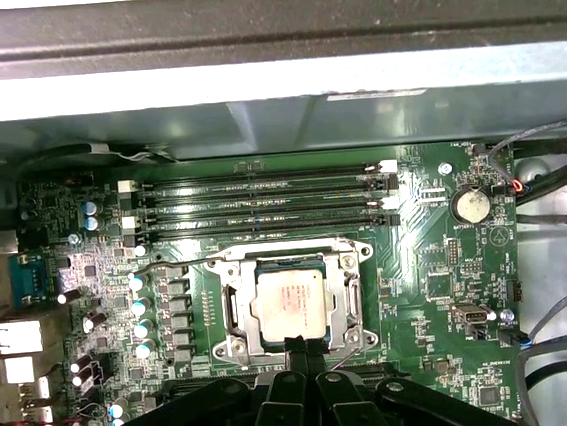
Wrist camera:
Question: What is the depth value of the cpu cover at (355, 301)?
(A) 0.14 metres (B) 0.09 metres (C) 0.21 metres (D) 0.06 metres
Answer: C

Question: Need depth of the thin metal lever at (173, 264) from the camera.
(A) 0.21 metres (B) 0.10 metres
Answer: A

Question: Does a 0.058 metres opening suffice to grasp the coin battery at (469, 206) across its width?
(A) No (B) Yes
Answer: B

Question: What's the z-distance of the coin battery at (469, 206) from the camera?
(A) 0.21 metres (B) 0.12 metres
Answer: A

